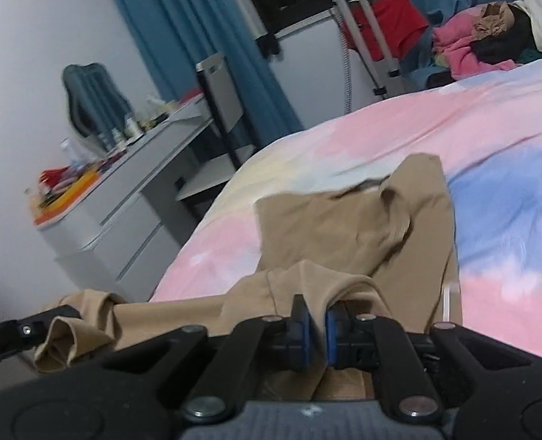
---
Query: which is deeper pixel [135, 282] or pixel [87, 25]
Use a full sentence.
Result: Between pixel [135, 282] and pixel [87, 25], the object deeper in the scene is pixel [87, 25].
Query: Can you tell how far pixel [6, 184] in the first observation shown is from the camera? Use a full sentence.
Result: Seen from the camera, pixel [6, 184] in the first observation shown lies at a depth of 128 centimeters.
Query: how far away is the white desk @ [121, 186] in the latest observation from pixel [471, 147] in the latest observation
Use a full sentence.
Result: Taking depth into account, pixel [471, 147] in the latest observation and the white desk @ [121, 186] in the latest observation are 130 centimeters apart.
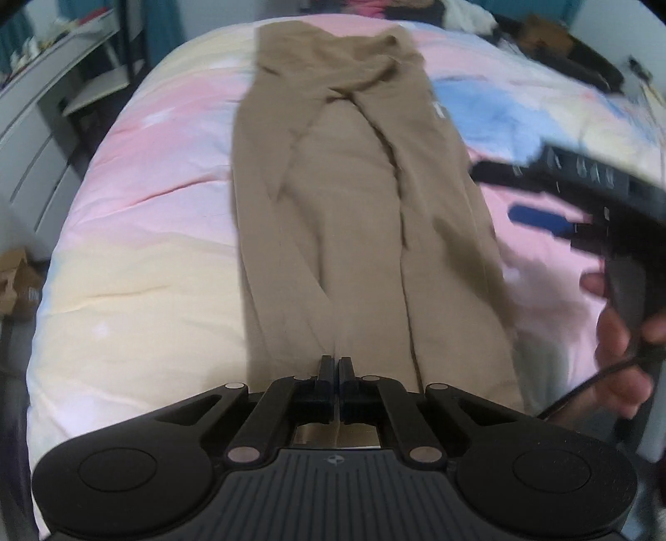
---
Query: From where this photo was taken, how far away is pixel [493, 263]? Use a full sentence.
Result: Pixel [493, 263] lies at roughly 27 centimeters from the camera.
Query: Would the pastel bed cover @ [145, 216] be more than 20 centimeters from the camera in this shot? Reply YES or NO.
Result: YES
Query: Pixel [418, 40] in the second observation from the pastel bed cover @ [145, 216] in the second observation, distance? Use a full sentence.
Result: The real-world distance between pixel [418, 40] in the second observation and the pastel bed cover @ [145, 216] in the second observation is approximately 60 centimeters.
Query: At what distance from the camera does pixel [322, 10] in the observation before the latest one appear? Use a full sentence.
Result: Pixel [322, 10] in the observation before the latest one has a depth from the camera of 169 centimeters.
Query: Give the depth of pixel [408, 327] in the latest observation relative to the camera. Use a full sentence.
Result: The photo places pixel [408, 327] in the latest observation at a depth of 24 centimeters.
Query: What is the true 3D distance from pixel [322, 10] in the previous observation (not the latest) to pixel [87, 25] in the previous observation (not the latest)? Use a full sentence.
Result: The distance separating pixel [322, 10] in the previous observation (not the latest) and pixel [87, 25] in the previous observation (not the latest) is roughly 132 centimeters.
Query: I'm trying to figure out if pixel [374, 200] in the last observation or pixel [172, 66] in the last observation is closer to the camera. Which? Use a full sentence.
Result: In the depth comparison of pixel [374, 200] in the last observation and pixel [172, 66] in the last observation, the closer one is pixel [374, 200] in the last observation.
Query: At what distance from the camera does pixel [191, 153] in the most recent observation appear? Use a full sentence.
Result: Along the camera's viewing axis, pixel [191, 153] in the most recent observation is 32 centimeters out.
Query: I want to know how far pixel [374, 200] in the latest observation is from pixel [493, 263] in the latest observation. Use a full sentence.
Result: The real-world distance between pixel [374, 200] in the latest observation and pixel [493, 263] in the latest observation is approximately 13 centimeters.
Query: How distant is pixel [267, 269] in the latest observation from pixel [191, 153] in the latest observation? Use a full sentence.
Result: distance from pixel [191, 153] in the latest observation to pixel [267, 269] in the latest observation is roughly 19 centimeters
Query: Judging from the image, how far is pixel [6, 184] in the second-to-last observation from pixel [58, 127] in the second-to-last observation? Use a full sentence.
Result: Going straight from pixel [6, 184] in the second-to-last observation to pixel [58, 127] in the second-to-last observation covers 40 centimeters.
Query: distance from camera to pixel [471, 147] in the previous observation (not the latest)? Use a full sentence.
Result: The camera is separated from pixel [471, 147] in the previous observation (not the latest) by 50 centimeters.
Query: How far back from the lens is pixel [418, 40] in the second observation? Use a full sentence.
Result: Relative to the camera, pixel [418, 40] in the second observation sits at a depth of 47 centimeters.
